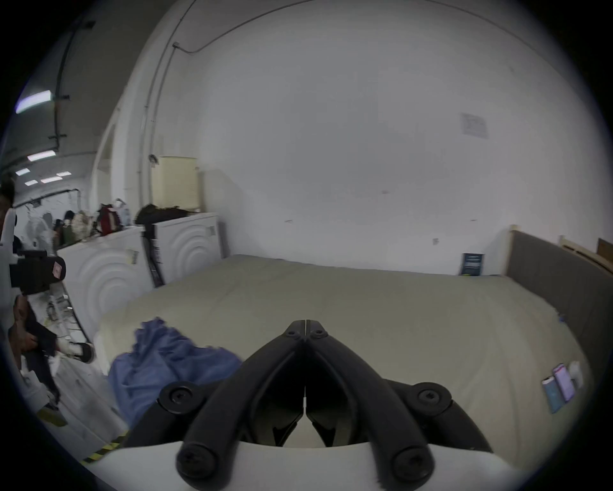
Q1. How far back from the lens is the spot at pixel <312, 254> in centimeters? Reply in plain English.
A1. 125.0 centimetres, roughly.

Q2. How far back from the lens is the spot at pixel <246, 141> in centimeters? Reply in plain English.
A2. 123.0 centimetres, roughly.

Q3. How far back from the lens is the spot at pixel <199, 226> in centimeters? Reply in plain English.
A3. 112.5 centimetres, roughly.

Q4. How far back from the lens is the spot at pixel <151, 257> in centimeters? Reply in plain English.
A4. 83.5 centimetres, roughly.

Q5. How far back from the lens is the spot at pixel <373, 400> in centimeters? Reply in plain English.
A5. 4.4 centimetres, roughly.

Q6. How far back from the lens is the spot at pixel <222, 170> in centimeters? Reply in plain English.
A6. 137.8 centimetres, roughly.

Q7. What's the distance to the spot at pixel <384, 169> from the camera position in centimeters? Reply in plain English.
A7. Maybe 94.7 centimetres.

